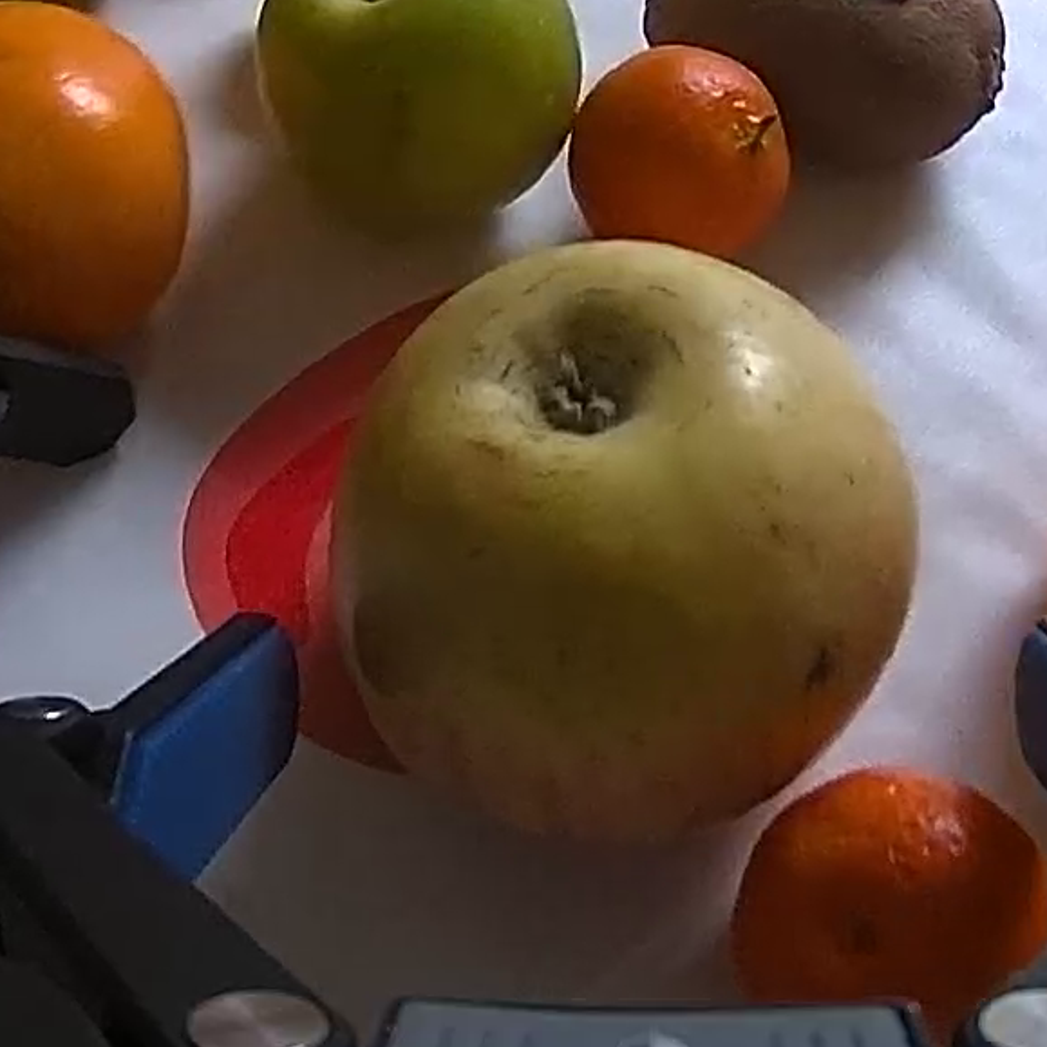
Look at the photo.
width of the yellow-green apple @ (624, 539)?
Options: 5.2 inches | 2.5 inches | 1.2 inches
2.5 inches
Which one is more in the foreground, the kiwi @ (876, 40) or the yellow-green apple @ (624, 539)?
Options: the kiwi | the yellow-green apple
the yellow-green apple
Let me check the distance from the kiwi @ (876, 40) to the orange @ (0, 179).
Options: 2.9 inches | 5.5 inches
5.5 inches
